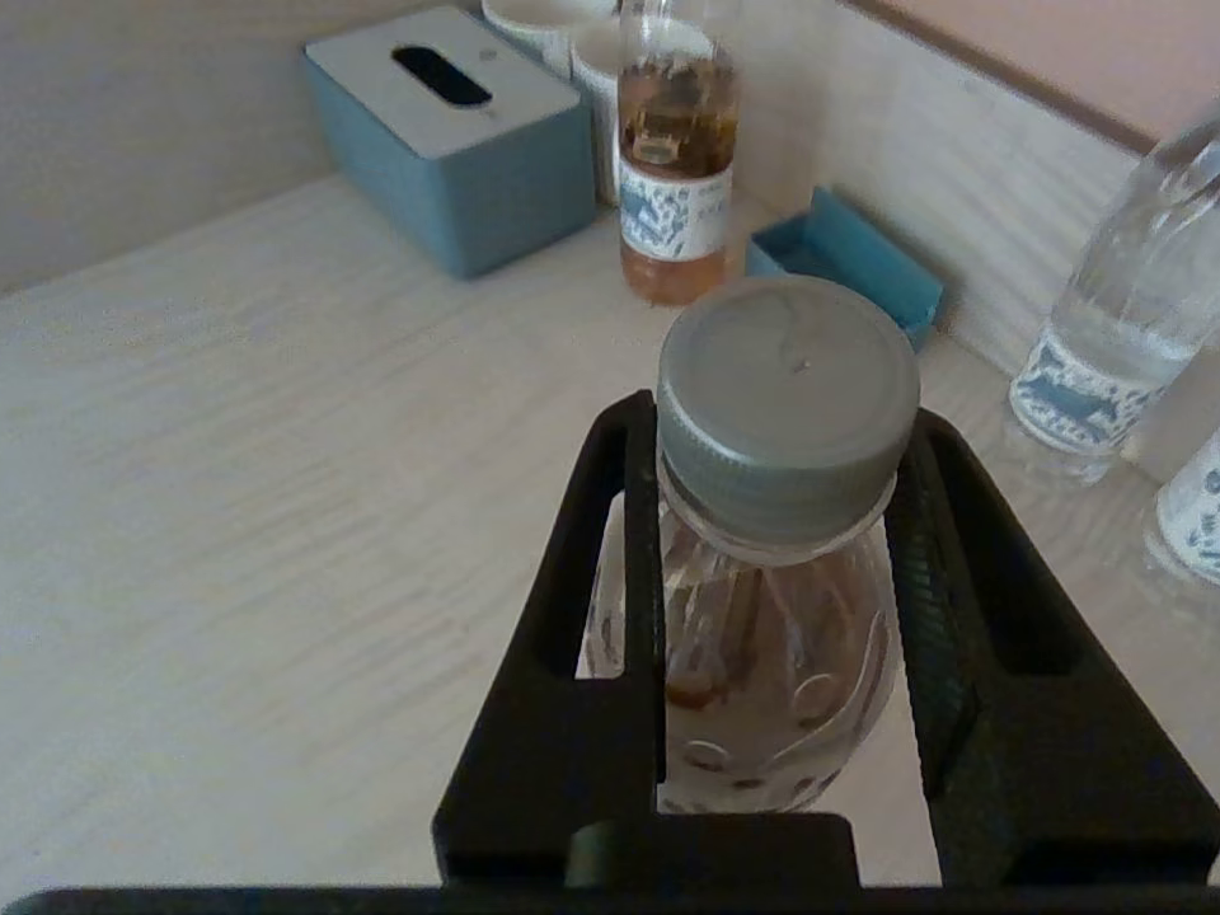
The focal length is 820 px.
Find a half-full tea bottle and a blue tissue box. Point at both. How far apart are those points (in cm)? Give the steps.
Half-full tea bottle: at (675, 167), depth ≈ 42.6 cm
Blue tissue box: at (451, 135), depth ≈ 45.1 cm
Offset in the image plane ≈ 12.8 cm
Depth offset = 45.1 - 42.6 = 2.5 cm
Distance = √(offset in the image plane² + depth offset²) = √(12.8² + 2.5²) = 13.0 cm
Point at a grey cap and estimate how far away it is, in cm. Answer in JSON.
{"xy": [787, 393], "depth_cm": 10.8}
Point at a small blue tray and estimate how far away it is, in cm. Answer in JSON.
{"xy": [847, 259], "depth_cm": 49.1}
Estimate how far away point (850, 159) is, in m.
0.481
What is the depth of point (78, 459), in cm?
41.6
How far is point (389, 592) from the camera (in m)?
0.377
